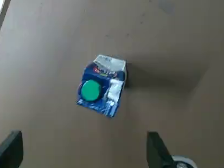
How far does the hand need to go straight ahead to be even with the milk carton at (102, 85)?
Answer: Still 198 millimetres.
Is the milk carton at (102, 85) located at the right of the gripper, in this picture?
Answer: yes
